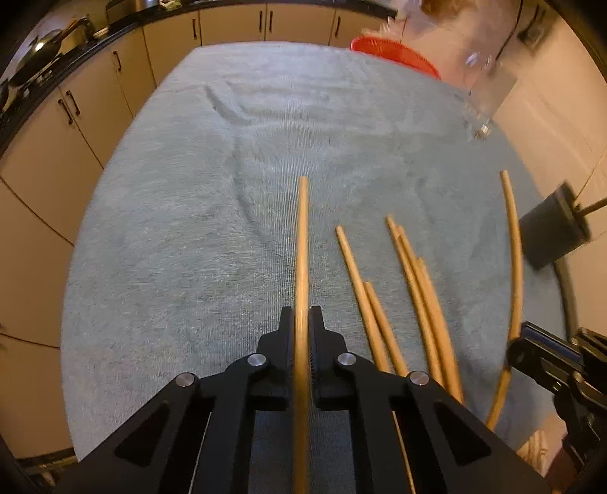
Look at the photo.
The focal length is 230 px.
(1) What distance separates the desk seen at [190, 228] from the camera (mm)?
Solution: 148
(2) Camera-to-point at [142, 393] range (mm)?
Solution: 100
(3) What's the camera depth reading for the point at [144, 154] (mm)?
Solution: 170
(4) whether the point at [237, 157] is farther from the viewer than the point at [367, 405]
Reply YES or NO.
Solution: YES
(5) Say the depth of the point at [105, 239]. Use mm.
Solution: 134
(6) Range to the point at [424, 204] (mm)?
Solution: 186
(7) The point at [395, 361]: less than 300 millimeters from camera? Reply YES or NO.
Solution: YES
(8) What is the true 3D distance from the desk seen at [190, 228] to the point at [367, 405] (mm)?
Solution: 147
